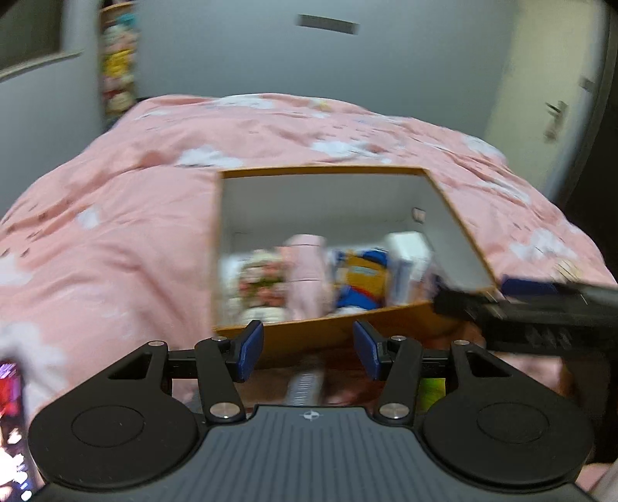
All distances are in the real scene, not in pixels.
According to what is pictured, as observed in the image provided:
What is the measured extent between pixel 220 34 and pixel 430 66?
164.0 centimetres

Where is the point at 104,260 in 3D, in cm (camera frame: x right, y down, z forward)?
(-19.5, 0.3, 22.2)

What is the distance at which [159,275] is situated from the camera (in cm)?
26.1

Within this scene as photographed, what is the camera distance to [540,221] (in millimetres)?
586

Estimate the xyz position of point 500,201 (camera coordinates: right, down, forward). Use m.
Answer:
(0.521, -0.153, 0.652)

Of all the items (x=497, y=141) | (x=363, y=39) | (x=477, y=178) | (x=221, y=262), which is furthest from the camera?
(x=497, y=141)

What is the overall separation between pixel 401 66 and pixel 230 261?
2230 millimetres

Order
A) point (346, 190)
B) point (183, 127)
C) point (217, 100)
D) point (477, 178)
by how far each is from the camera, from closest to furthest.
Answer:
point (346, 190), point (183, 127), point (477, 178), point (217, 100)

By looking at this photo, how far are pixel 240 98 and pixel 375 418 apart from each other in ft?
4.210

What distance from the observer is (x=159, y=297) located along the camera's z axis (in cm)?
25.5

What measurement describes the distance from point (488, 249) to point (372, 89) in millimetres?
2032

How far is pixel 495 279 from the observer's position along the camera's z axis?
0.897ft

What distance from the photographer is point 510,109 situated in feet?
6.054

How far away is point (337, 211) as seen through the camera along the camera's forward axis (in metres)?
0.432

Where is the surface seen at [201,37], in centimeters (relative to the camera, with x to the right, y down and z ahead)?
(-78.0, -156.8, 149.4)

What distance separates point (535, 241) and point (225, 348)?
0.556 metres

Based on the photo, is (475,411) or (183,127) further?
(183,127)

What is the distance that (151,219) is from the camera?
13.04 inches

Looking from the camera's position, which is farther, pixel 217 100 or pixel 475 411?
pixel 217 100

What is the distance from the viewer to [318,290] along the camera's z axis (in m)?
0.286

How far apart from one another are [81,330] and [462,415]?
24.4 cm

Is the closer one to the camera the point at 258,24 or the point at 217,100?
the point at 217,100

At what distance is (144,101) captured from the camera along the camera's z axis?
3.008 ft
